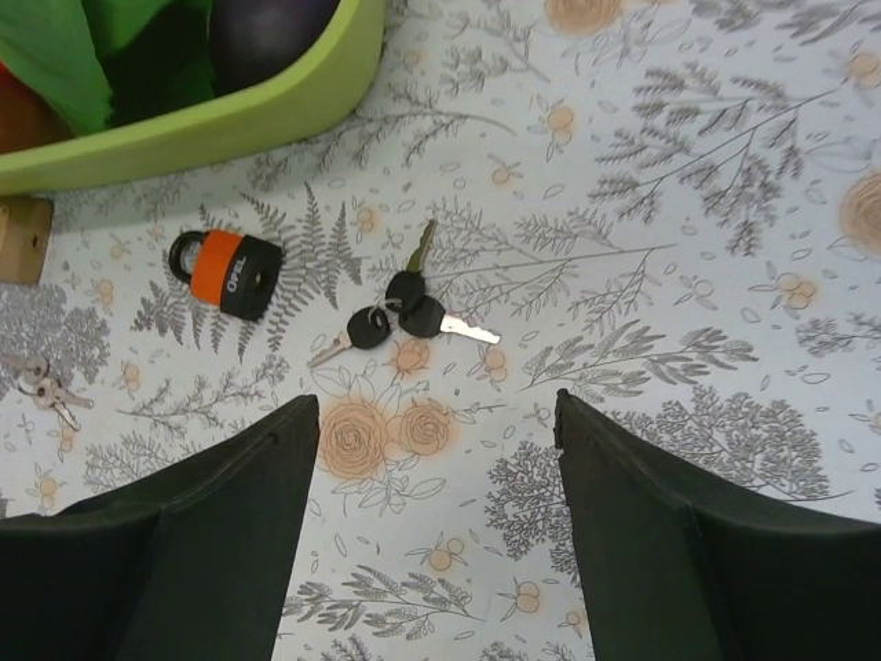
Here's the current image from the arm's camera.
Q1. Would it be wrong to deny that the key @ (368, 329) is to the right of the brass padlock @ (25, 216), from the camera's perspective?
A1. Yes

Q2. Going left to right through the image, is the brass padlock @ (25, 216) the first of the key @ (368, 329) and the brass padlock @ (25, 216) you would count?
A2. Yes

